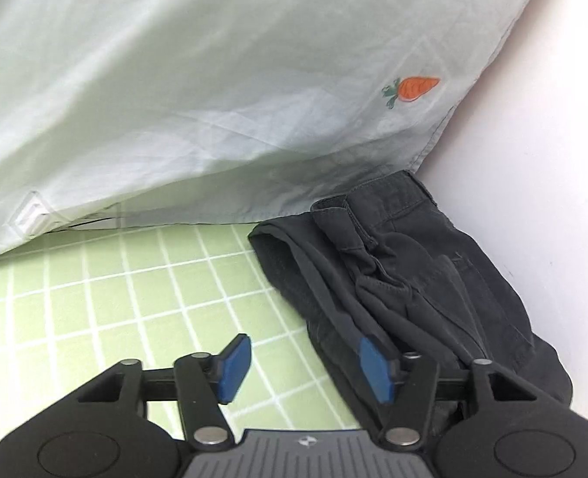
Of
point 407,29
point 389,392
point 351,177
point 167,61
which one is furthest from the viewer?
point 351,177

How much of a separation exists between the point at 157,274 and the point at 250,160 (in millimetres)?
134

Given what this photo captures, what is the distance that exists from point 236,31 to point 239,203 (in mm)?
177

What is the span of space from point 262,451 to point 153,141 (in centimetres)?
20.6

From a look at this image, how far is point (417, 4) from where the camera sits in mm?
179

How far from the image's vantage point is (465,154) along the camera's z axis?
14.61 inches

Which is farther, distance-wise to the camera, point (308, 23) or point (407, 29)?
point (407, 29)

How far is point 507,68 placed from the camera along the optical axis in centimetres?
29.1

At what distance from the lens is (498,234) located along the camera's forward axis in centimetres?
35.1

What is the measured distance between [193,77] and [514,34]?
37.1 centimetres

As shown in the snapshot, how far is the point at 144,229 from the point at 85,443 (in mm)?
283

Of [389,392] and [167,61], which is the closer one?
[389,392]

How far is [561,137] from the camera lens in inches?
10.13

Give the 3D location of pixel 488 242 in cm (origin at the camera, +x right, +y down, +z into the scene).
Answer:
(24.9, 0.0, 36.4)

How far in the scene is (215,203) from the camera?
0.30 m

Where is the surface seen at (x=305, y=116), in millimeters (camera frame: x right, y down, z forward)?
(8, -94, 237)

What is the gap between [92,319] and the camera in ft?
0.74

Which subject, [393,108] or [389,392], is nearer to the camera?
[389,392]

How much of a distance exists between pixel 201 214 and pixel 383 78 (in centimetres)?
21.0

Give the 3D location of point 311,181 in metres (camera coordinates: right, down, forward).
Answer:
(0.017, -0.057, 0.315)

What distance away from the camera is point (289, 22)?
0.17 meters

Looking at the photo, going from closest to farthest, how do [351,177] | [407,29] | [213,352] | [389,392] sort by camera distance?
[389,392]
[407,29]
[213,352]
[351,177]

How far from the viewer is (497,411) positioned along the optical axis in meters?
0.06
